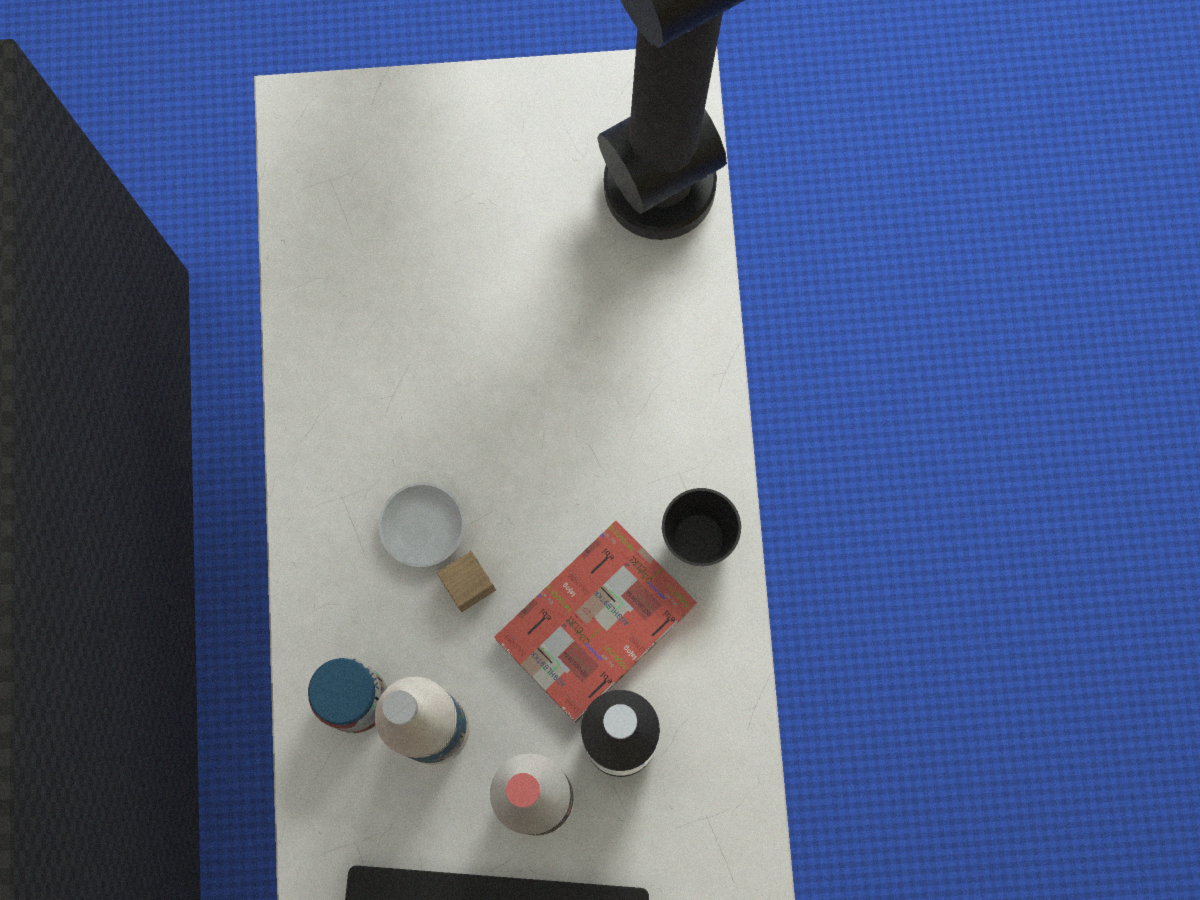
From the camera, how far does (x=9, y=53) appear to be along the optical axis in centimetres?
193.6

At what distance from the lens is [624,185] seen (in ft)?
6.262

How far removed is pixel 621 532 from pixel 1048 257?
44.14 inches

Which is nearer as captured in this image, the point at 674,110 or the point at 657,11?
the point at 657,11

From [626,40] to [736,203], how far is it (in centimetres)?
32.4

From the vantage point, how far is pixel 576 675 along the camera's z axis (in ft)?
6.119

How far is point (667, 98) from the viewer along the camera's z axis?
1658 mm

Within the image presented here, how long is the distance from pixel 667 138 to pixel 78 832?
1.009 meters

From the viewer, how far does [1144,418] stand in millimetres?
2654

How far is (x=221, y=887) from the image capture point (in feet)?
8.267

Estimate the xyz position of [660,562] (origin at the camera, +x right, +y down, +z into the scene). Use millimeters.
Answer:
(66, 122, 1916)

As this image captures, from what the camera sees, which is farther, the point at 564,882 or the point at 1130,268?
the point at 1130,268

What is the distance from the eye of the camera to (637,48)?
161.4cm

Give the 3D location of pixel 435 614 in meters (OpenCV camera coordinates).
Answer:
(-0.178, 0.178, 1.907)

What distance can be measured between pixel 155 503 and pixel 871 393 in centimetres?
106.4

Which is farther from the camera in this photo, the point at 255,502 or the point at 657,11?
the point at 255,502

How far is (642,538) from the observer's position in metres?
1.922
